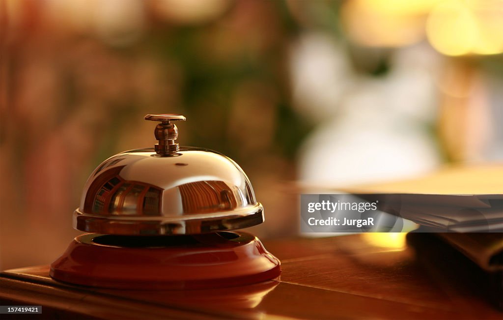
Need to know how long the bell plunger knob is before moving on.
1.6 centimeters.
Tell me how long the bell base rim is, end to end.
8.3 centimeters.
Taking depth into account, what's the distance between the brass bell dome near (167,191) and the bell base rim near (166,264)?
2.6 centimeters.
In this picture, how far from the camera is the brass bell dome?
31.6 centimeters.
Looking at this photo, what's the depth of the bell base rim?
31.6 centimeters.
